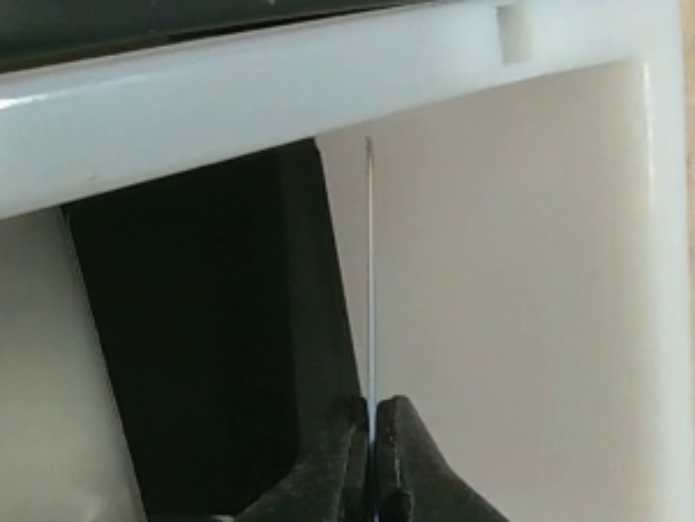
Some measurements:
| the point at (615, 403)/the point at (204, 229) farther from lens | The point at (204, 229). |
| sensor-to-point at (409, 183) distance | 0.154 m. |
| greater camera distance (the point at (596, 430), the point at (287, 322)) | The point at (287, 322). |
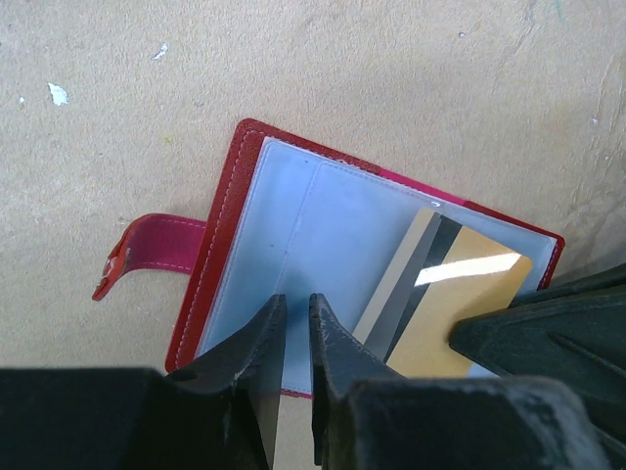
| sensor-to-point at (115, 65) distance | 0.128 m. |
| greater camera distance (the point at (358, 362), the point at (210, 432)) | The point at (358, 362). |
